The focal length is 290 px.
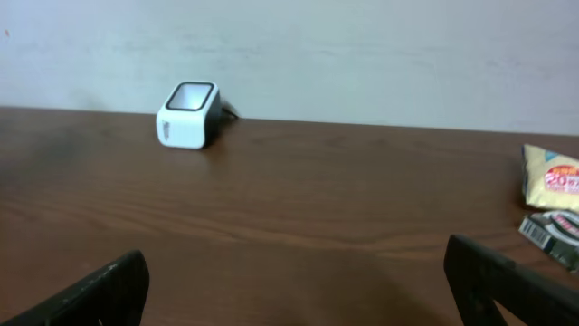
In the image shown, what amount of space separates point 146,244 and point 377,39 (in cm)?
49.5

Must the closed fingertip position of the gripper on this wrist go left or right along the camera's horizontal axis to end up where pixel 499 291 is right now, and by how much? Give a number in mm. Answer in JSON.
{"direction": "right", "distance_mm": 51}

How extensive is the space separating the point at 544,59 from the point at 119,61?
814 mm

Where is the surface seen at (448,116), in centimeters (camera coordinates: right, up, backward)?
(32.2, 9.0, -58.2)

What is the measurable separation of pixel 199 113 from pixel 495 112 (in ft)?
1.833

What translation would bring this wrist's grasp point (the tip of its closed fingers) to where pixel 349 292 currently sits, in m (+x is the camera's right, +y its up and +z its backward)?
(0.059, -0.088, -0.180)

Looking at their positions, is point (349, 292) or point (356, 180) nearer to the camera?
point (349, 292)

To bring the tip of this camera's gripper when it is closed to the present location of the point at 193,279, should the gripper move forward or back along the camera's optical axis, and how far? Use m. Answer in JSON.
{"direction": "forward", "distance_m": 0.192}

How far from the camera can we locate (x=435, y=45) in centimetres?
52.4

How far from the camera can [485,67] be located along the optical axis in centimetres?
53.0

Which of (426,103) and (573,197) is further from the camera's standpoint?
(426,103)

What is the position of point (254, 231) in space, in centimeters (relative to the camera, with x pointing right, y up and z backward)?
(-3.8, -8.1, -34.3)

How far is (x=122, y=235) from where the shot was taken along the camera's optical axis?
33.6 cm

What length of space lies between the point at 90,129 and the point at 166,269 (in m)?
0.435

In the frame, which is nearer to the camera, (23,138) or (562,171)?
(562,171)

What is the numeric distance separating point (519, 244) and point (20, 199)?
62.6 cm

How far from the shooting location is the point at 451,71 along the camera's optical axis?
0.542 metres

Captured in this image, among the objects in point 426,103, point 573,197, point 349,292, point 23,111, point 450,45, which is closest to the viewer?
point 349,292

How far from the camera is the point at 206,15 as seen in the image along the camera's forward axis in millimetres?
550

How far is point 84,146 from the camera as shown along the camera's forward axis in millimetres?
524

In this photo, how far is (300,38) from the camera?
54.7 cm

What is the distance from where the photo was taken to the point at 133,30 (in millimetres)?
582

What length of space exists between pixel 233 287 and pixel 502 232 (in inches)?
12.32

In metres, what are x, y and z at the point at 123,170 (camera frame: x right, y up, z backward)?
(-0.255, -0.014, -0.456)

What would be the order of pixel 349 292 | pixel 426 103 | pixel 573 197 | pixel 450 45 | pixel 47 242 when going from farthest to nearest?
pixel 426 103, pixel 450 45, pixel 573 197, pixel 47 242, pixel 349 292

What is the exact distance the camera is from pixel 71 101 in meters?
0.684

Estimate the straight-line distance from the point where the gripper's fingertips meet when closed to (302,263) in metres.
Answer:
0.221
